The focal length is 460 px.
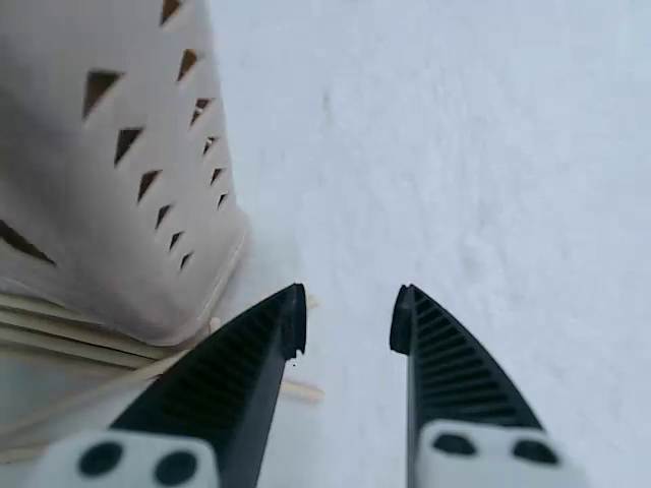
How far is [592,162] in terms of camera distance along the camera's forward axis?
0.21 m

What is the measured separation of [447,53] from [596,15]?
76 millimetres

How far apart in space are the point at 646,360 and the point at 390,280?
0.11 meters

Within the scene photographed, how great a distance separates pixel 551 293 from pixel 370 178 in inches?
3.73

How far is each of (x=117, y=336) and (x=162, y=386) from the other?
13.7 centimetres

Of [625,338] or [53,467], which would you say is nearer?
[53,467]

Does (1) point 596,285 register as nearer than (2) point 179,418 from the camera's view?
No

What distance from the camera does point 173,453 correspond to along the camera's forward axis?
72 mm

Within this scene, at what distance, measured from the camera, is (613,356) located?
197 mm

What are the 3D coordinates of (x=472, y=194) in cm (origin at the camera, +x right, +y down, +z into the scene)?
(7.1, -1.9, 21.3)

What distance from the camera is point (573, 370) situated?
0.648 feet

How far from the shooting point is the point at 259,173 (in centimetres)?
22.2

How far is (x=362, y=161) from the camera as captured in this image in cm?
21.9

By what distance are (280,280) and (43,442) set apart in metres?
0.13

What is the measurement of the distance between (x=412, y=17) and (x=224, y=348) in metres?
0.20

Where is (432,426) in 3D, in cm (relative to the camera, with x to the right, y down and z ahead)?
(2.0, 3.3, 8.1)

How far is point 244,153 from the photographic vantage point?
0.22 metres

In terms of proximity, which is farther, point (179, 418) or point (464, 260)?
point (464, 260)

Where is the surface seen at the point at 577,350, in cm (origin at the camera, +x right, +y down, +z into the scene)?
(11.0, 4.9, 19.9)

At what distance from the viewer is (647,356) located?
0.20m

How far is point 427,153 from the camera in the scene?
0.22 metres
